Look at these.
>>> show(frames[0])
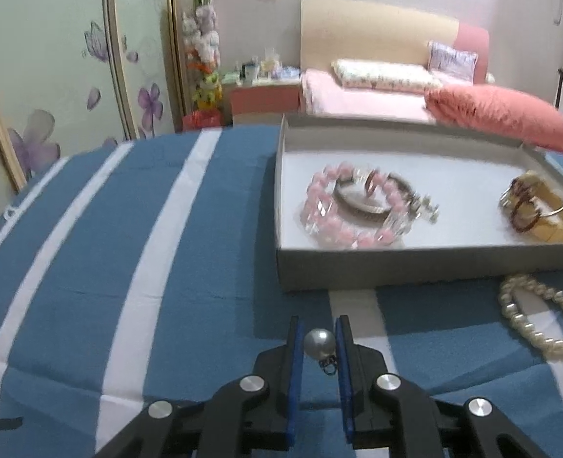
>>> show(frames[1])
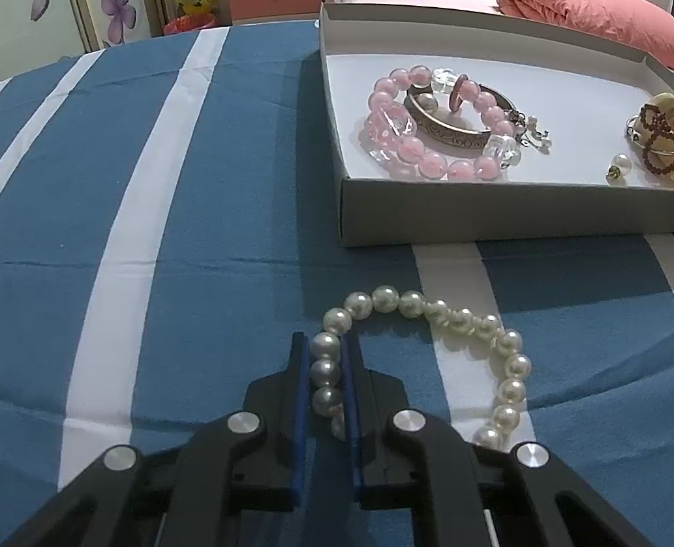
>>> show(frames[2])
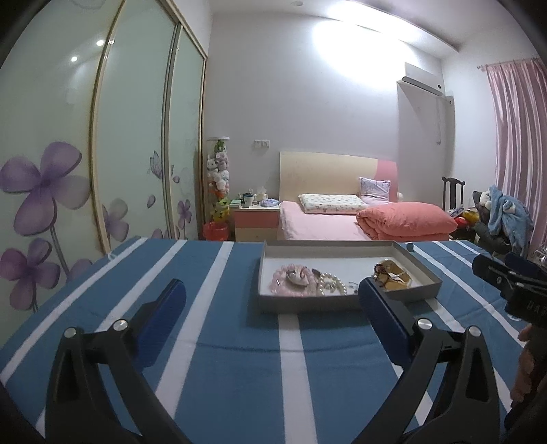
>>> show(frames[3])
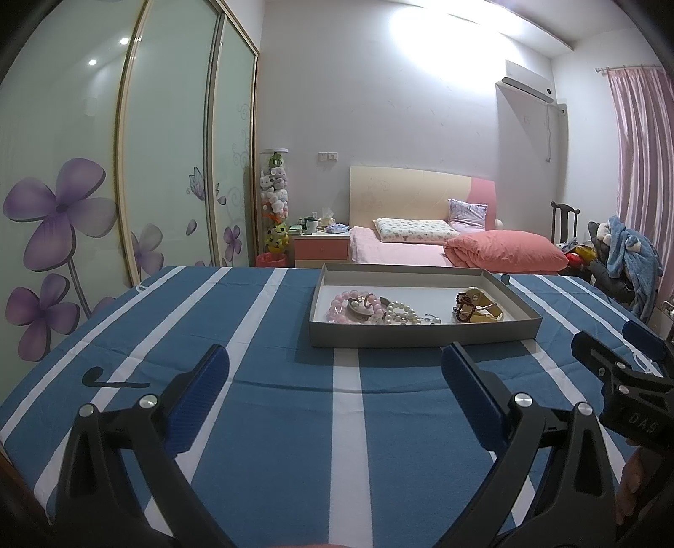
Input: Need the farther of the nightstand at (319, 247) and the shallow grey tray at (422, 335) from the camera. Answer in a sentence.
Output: The nightstand is the more distant one.
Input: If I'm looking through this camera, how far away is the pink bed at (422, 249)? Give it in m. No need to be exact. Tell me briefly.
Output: Around 1.75 m.
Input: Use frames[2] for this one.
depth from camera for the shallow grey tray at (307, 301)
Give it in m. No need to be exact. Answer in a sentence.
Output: I'd estimate 0.27 m.
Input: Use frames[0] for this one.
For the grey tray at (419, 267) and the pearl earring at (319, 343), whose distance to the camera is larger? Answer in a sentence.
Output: The grey tray sits farther back.
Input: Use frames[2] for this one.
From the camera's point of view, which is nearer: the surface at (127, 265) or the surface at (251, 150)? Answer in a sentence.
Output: The surface at (127, 265) is nearer the lens.
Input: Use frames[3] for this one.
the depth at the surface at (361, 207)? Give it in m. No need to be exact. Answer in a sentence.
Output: That's 2.21 m.
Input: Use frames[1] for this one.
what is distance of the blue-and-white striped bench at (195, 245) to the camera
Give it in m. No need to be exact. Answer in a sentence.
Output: Its depth is about 0.15 m.
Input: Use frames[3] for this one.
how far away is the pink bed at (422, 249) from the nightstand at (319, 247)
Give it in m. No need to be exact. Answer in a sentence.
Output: It's about 0.79 m.
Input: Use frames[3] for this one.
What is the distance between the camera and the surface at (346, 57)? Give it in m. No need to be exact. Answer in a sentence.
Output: The depth is 1.76 m.
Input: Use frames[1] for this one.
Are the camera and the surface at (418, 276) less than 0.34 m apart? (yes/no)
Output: yes
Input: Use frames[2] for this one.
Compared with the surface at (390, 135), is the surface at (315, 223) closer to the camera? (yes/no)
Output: yes
